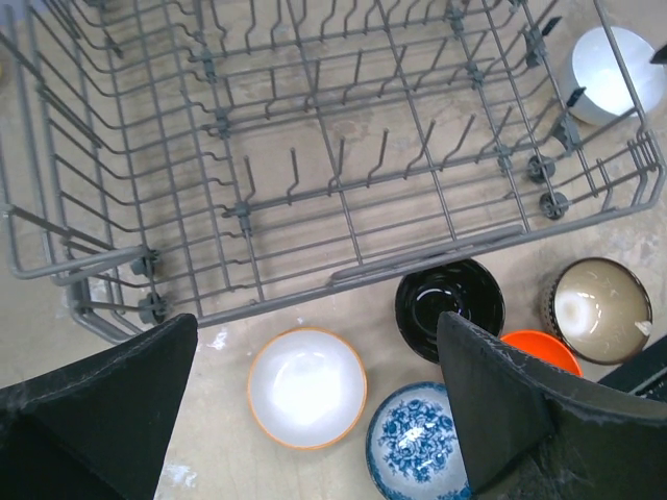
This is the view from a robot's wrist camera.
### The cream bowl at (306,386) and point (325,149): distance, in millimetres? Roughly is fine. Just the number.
271

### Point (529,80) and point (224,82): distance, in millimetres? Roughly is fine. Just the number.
395

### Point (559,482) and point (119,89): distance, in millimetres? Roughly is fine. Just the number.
555

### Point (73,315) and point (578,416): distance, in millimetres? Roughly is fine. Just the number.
312

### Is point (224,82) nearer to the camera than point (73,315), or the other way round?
point (73,315)

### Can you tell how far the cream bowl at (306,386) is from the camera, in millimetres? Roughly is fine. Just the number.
422

